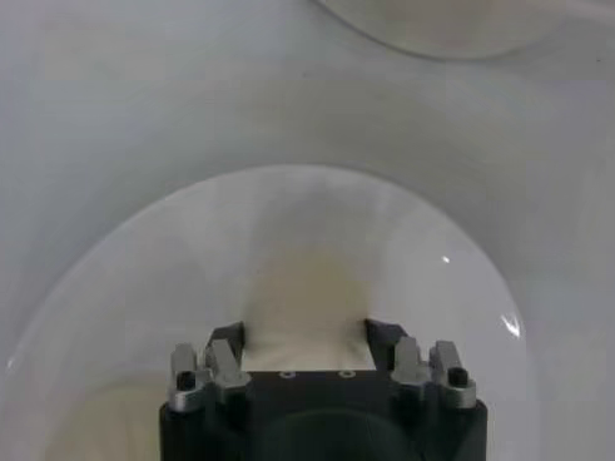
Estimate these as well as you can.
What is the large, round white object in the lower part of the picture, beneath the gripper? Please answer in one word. Plate
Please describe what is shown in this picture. A black and silver gripper holds a pale, cream-coloured object over a white plate on a light surface, with another pale object at the lower left and part of another round white item at the top.
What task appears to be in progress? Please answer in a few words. Picking up or placing a pale object on a plate
Check: the plate at (x=110, y=301) nearer than 12 cm to camera? no
